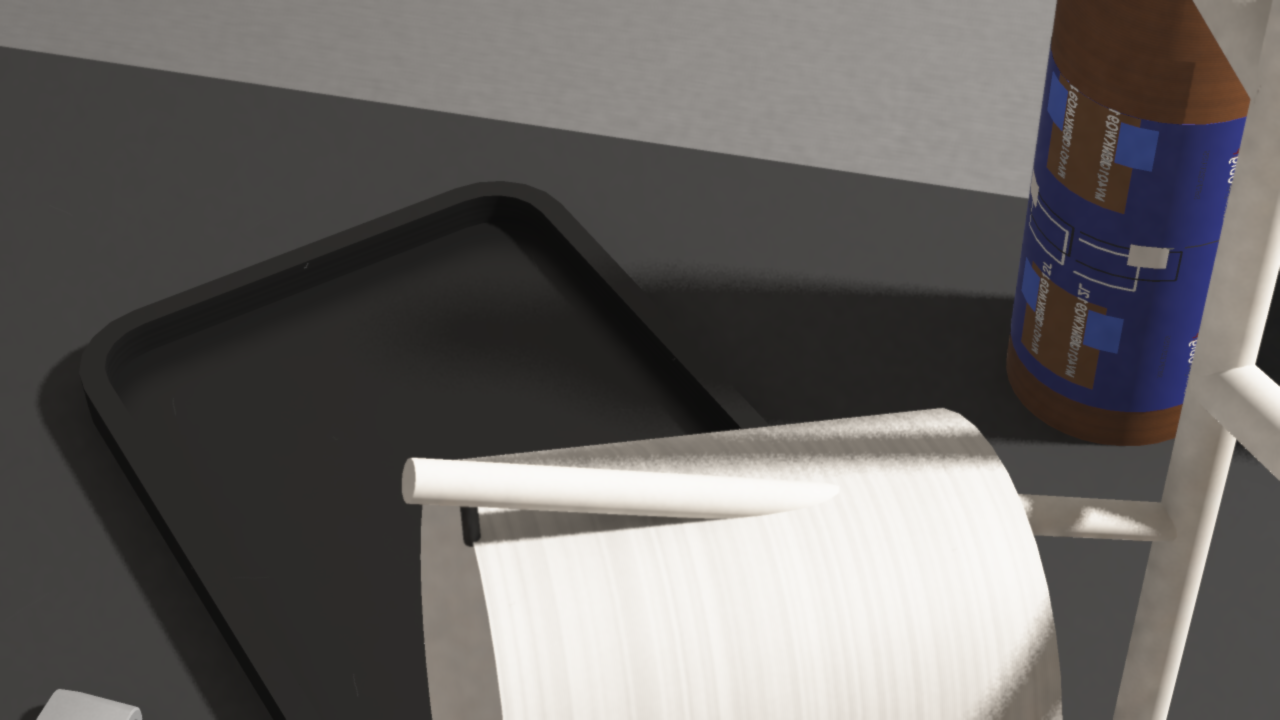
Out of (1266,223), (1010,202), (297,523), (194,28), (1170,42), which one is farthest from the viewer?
(194,28)

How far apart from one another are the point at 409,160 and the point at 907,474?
47.4 centimetres

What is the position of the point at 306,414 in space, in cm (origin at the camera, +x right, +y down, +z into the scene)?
(-10.6, 1.7, 67.5)

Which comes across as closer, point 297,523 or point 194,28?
point 297,523

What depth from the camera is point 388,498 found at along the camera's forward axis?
2.126 ft

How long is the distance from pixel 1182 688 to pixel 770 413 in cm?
15.6

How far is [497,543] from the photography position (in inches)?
12.12

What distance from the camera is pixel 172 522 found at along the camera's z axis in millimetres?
626

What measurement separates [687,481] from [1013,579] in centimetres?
5.1

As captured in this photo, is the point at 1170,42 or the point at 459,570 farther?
the point at 1170,42

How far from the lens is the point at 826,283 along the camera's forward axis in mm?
722

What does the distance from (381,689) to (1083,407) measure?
231 millimetres

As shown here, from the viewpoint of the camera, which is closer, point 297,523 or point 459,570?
point 459,570

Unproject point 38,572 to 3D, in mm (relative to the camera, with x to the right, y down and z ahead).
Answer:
(-178, 63, 632)

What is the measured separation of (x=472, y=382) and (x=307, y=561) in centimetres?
8.8

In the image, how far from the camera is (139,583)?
0.63 metres

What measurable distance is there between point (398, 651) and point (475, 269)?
0.17 metres

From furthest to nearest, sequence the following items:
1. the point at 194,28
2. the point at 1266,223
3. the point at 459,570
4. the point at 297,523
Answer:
1. the point at 194,28
2. the point at 297,523
3. the point at 459,570
4. the point at 1266,223

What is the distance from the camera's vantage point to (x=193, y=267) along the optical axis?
0.73 meters

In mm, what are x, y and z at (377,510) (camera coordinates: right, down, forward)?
(-79, 45, 644)

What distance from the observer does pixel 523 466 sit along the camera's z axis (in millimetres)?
303

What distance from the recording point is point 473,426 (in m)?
0.67

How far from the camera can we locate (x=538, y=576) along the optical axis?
30.5cm
